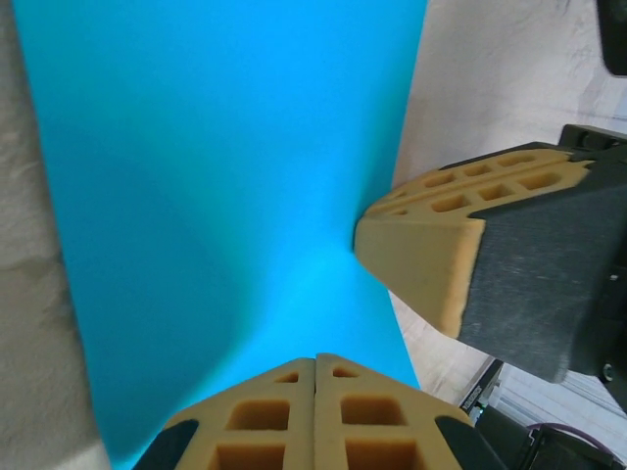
How much distance separates the camera from the spot at 532,223? In millimetres, please. No need to be exact.
Answer: 90mm.
What is the direct line distance between the spot at 30,247 and the spot at 586,133? In millimetres, please. No need to be exact.
Answer: 165mm.
distance camera the spot at 401,171
In millimetres, please. No need to be exact.
Answer: 131mm.
What's nearer the camera in this picture, the spot at 558,153 or the spot at 586,133?
Answer: The spot at 558,153.
Which of these is closer to the viewer: the spot at 198,234 or the spot at 453,95?
Answer: The spot at 198,234.
